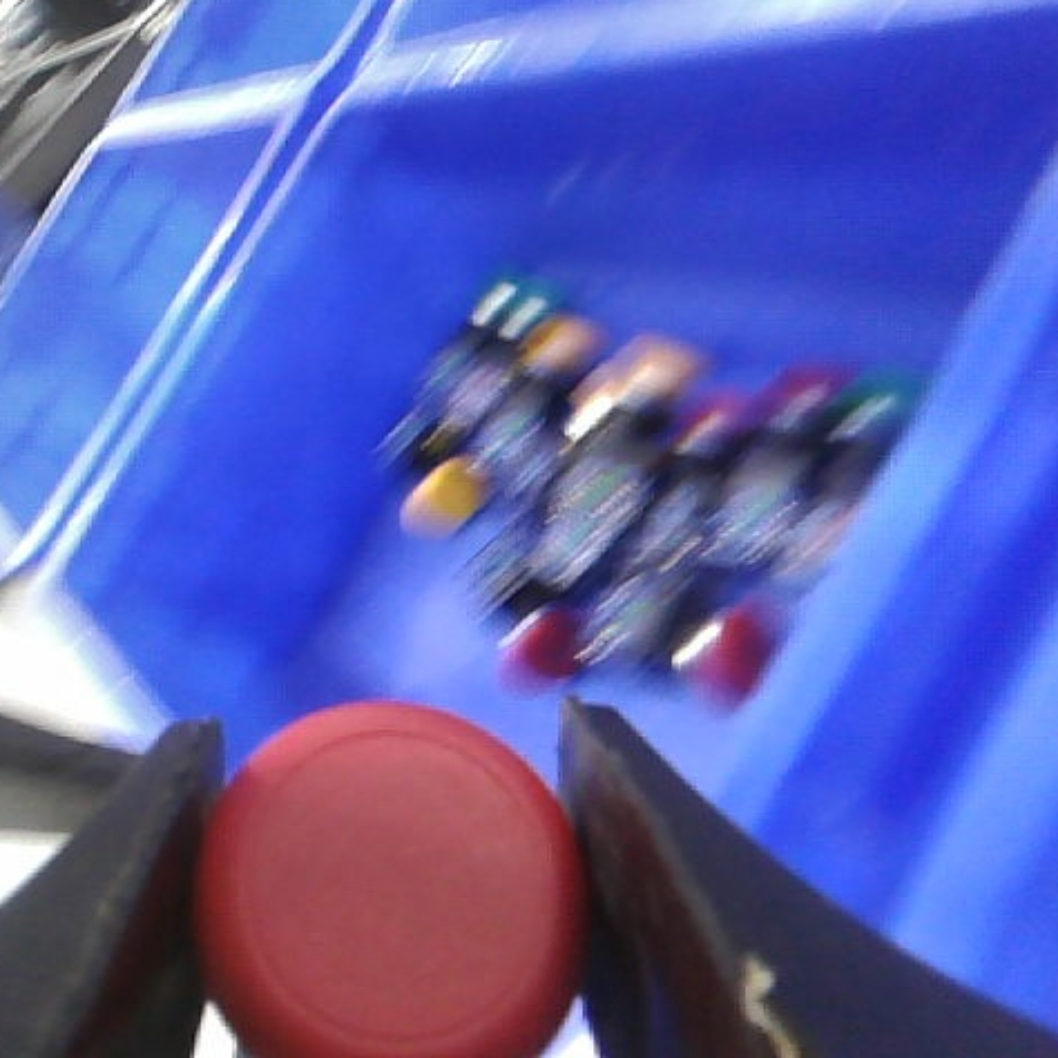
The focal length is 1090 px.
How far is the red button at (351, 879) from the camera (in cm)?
9.4
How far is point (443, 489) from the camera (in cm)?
59.8
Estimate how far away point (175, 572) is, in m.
0.610
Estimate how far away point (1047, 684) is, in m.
0.197
